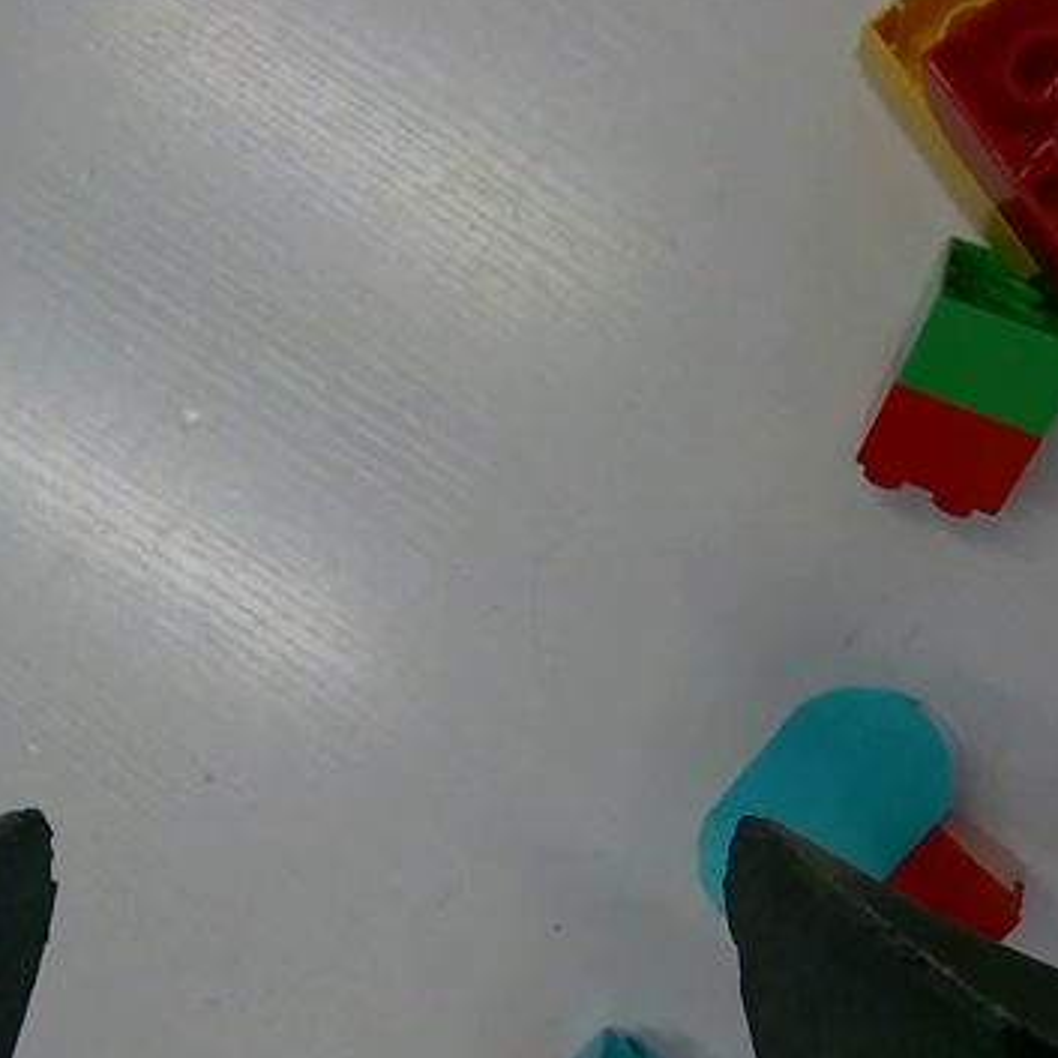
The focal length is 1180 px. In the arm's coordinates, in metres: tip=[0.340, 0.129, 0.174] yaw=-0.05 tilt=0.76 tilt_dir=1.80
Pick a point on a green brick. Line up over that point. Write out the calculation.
Green brick: pixel (1005, 349)
Where the gripper would land: (571, 674)
Offset right in the picture ≈ 0.090 m
Offset up in the picture ≈ 0.073 m
Picture right, in the arm's axes = (cos(yaw), sin(yaw)) = (cos(-0.05), sin(-0.05)) = (0.999, -0.050)
Picture up, in the arm's axes = (-sin(yaw), cos(yaw)) = (0.050, 0.999)
Move = offset right · picture right + offset up · picture up = 0.090 · (0.999, -0.050) + 0.073 · (0.050, 0.999) = (0.094, 0.068) m
New position = tip + move = (0.340, 0.129) + (0.094, 0.068) = (0.434, 0.197) m
Distance to move = √(0.094² + 0.068²) = 0.116 m
Lined up before the move (within 0.02 m)? 0.116 ≥ 0.02, so no
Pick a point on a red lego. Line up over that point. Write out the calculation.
Red lego: pixel (1056, 100)
Where the gripper would land: (571, 674)
Offset right in the picture ≈ 0.096 m
Offset up in the picture ≈ 0.119 m
Picture right, in the arm's axes = (cos(yaw), sin(yaw)) = (cos(-0.05), sin(-0.05)) = (0.999, -0.050)
Picture up, in the arm's axes = (-sin(yaw), cos(yaw)) = (0.050, 0.999)
Move = offset right · picture right + offset up · picture up = 0.096 · (0.999, -0.050) + 0.119 · (0.050, 0.999) = (0.102, 0.114) m
New position = tip + move = (0.340, 0.129) + (0.102, 0.114) = (0.442, 0.243) m
Distance to move = √(0.102² + 0.114²) = 0.153 m
Lined up before the move (within 0.02 m)? 0.153 ≥ 0.02, so no
